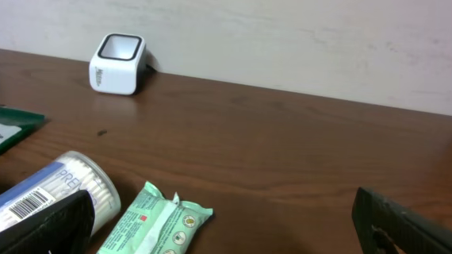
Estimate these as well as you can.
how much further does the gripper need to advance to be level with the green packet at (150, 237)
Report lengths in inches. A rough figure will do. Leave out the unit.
4
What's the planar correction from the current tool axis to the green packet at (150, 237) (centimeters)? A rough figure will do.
6 to the left, 12 down
